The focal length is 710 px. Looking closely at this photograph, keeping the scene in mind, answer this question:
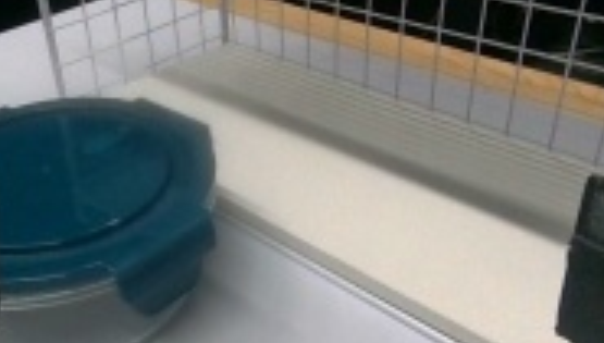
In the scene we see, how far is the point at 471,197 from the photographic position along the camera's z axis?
380mm

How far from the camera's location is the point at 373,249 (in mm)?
344

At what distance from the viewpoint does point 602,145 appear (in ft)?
1.36

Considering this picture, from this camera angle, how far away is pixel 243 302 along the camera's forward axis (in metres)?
0.33

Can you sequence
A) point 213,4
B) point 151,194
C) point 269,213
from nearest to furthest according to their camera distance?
1. point 151,194
2. point 269,213
3. point 213,4

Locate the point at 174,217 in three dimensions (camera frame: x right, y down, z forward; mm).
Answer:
(-50, 18, 272)

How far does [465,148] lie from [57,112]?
23.0cm

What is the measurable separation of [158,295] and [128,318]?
0.02 m

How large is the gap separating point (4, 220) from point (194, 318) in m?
0.10

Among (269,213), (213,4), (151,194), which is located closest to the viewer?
(151,194)

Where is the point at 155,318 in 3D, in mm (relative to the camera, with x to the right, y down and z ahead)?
(-61, 61, 288)

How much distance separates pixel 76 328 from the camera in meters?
0.26

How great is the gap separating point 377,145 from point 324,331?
0.14m

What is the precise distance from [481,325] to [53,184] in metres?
0.19

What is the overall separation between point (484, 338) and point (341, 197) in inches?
4.43

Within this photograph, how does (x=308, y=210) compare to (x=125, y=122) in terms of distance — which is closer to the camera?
(x=125, y=122)

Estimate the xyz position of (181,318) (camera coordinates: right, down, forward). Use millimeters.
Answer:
(-56, 68, 322)

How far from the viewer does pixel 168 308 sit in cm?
29.5

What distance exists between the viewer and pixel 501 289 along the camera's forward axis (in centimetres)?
32.2

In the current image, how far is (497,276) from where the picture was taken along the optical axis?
328 millimetres

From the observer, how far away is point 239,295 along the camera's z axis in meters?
0.34

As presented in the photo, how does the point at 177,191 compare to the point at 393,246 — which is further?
the point at 393,246
